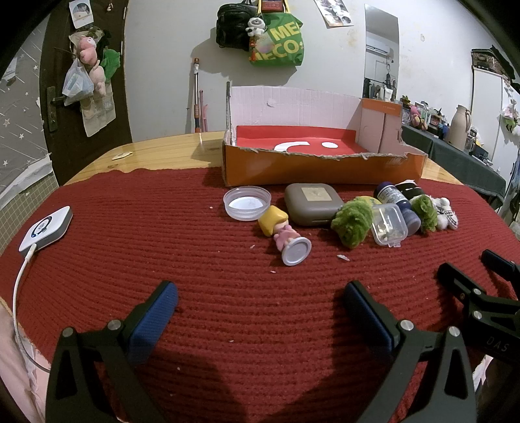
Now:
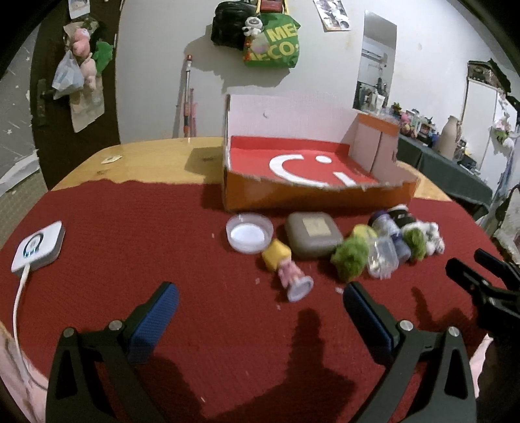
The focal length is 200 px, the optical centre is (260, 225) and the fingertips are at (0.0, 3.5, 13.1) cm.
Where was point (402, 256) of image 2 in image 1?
[411, 224]
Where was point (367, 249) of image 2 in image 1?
[370, 211]
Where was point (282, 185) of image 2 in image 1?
[279, 155]
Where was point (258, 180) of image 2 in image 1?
[255, 151]
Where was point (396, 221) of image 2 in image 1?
[404, 193]
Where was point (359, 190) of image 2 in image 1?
[360, 159]
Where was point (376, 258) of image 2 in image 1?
[382, 226]
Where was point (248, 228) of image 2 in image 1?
[247, 199]
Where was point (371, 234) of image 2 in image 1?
[376, 202]
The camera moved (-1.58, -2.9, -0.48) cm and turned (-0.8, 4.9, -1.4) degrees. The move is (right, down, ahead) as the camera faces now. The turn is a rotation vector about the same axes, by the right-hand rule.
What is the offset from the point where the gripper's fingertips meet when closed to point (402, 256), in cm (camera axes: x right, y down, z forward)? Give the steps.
Match in image 1: (411, 224)
Lens distortion: too large to triangulate
Estimated depth ≈ 15.3 cm
Right of the camera ≈ 13.4 cm
Down from the camera ≈ 3.0 cm
From the fingertips = (right, down, depth) − fingertips = (13.4, 3.0, 15.3) − (0.0, 3.5, 13.1) = (13.4, -0.5, 2.2) cm
Is that point where the fingertips would close? no
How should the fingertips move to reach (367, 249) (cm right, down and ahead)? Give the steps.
Match in image 1: (370, 211)
Lens distortion: too large to triangulate
Estimated depth ≈ 14.0 cm
Right of the camera ≈ 8.4 cm
Down from the camera ≈ 1.9 cm
From the fingertips = (right, down, depth) − fingertips = (8.4, 1.9, 14.0) − (0.0, 3.5, 13.1) = (8.4, -1.6, 0.9) cm
Is that point where the fingertips would close? no
